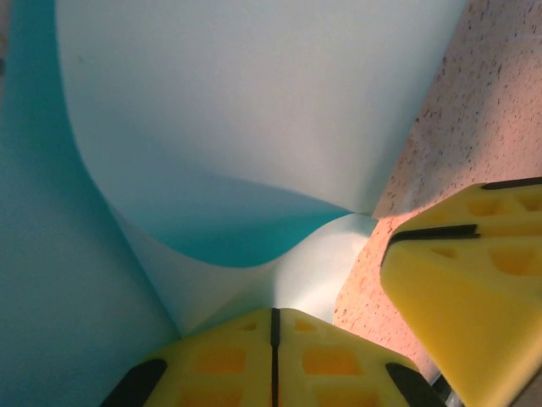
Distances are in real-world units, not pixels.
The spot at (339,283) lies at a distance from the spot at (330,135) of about six centimetres.
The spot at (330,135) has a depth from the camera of eight centimetres.
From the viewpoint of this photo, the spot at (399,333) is nineteen centimetres away.
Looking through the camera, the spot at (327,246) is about ten centimetres away.
